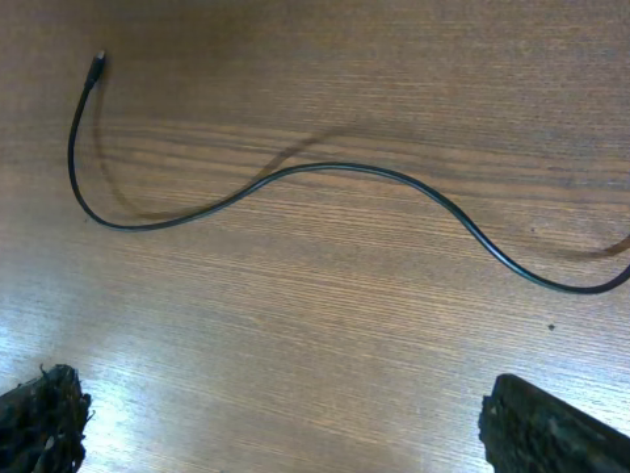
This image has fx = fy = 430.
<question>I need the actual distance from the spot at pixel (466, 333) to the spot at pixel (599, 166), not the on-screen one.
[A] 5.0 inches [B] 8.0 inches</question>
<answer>[A]</answer>
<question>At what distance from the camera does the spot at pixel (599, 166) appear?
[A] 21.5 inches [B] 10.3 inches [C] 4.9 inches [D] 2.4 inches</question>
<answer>[B]</answer>
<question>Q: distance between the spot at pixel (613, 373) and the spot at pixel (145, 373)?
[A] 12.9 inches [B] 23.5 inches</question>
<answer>[A]</answer>
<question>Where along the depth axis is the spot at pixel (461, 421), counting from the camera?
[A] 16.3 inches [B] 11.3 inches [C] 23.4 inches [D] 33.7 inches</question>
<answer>[B]</answer>
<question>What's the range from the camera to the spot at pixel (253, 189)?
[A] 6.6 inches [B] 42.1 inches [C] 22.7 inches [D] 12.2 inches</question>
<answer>[D]</answer>
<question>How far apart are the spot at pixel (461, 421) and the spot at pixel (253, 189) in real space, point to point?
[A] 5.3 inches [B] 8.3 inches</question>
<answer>[B]</answer>
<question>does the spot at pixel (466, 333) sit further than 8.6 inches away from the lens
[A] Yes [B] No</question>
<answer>[A]</answer>
